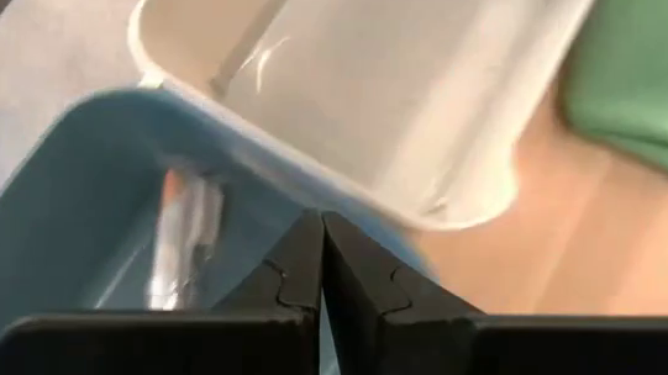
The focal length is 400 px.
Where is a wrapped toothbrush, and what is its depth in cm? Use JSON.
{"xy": [184, 243], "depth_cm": 17.7}
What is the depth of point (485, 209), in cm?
11.2
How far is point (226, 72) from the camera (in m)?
0.199
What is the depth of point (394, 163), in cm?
19.1
